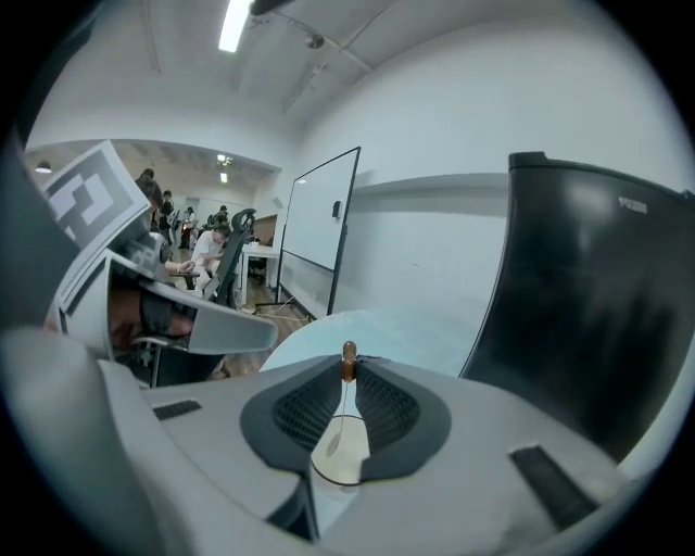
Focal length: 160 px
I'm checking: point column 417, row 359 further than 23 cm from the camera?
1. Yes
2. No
1
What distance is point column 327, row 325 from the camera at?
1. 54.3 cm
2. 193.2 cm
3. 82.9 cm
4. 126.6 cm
1
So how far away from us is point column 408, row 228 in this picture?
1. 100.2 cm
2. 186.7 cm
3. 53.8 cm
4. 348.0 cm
1
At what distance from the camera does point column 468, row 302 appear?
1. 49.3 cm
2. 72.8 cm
2
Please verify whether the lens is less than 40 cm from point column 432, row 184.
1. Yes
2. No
2
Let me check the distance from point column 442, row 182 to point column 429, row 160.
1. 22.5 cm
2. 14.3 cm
2
